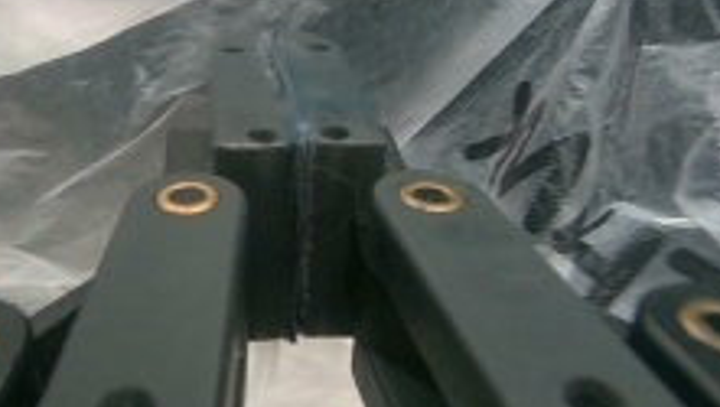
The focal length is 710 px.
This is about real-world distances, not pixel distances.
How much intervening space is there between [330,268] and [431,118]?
11.3cm

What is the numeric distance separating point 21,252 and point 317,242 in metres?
0.123

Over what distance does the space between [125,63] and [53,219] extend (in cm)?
4.8

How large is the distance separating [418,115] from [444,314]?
13.8cm

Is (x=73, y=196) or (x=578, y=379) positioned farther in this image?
(x=73, y=196)

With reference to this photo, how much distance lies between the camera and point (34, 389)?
60mm

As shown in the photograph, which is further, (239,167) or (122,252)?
(239,167)

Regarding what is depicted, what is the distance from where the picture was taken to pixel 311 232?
0.093 metres

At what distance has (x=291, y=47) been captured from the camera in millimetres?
125

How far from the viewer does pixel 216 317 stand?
61 mm

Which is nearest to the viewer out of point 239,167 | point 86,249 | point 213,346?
point 213,346

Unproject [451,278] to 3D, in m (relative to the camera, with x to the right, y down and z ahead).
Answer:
(0.008, 0.007, 0.070)

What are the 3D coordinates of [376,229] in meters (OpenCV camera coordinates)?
(0.001, 0.003, 0.081)

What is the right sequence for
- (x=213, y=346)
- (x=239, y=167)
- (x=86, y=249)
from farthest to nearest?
(x=86, y=249) → (x=239, y=167) → (x=213, y=346)

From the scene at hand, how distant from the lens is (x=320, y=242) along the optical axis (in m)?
0.093

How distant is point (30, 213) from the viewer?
183mm

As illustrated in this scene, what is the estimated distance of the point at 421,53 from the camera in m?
0.201

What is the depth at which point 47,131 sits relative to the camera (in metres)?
0.185

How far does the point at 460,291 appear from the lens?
68mm

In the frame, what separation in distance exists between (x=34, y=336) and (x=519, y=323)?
4.3 cm

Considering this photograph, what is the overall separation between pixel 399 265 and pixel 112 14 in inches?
5.79

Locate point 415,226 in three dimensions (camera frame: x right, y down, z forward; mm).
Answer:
(5, 2, 78)
